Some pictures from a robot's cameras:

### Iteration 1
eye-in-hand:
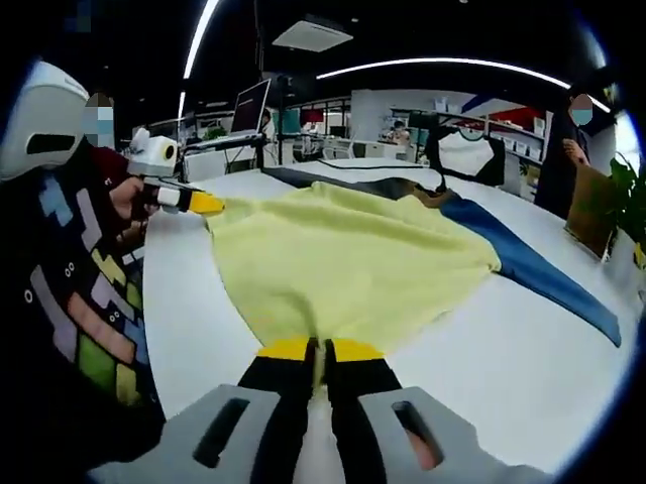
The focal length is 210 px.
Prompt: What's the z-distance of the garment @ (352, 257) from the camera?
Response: 0.188 m

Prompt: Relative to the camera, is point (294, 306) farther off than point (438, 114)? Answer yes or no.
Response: No

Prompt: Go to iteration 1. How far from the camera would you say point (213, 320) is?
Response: 0.131 m


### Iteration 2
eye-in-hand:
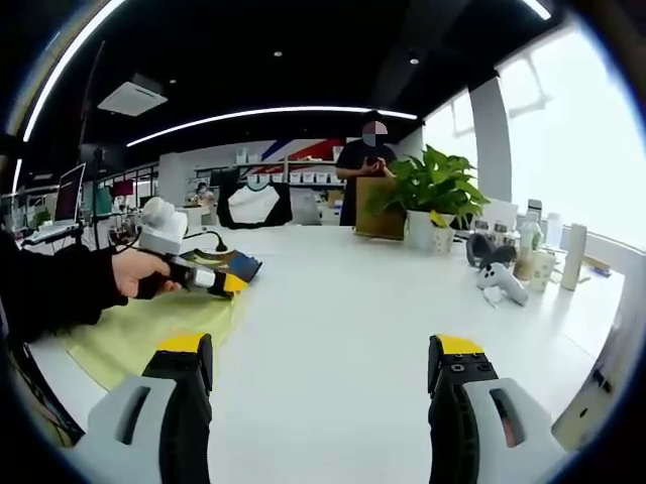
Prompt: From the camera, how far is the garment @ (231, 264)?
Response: 0.449 m

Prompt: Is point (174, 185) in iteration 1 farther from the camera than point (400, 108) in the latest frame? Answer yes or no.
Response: No


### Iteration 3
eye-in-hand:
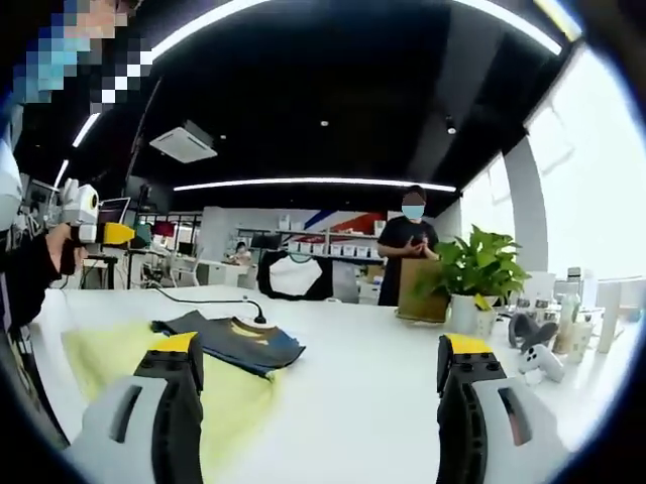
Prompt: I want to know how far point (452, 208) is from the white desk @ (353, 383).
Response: 4.788 m

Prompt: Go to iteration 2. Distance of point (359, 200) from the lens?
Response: 0.898 m

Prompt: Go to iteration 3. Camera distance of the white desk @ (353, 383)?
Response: 0.284 m

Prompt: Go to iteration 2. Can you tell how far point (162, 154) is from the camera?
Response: 4.772 m

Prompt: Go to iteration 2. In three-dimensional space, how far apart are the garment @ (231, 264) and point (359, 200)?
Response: 0.625 m

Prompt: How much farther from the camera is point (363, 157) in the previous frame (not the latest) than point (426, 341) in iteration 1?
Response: 1.489 m

